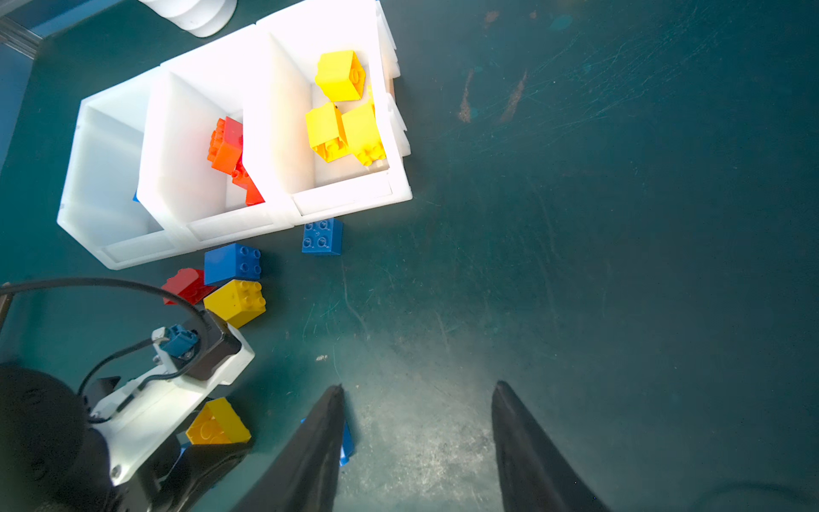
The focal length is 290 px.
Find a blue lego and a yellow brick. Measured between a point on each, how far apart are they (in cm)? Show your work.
Blue lego: pixel (231, 262), depth: about 28.4 cm
Yellow brick: pixel (237, 301), depth: about 27.4 cm
Gap in the image plane: about 3.6 cm
Depth gap = 28.4 - 27.4 = 1.0 cm
Straight-line distance = sqrt(gap in the image plane^2 + depth gap^2) = sqrt(3.6^2 + 1.0^2) = 3.7 cm
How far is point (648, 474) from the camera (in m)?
0.193
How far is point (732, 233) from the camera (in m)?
0.208
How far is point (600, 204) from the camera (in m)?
0.236
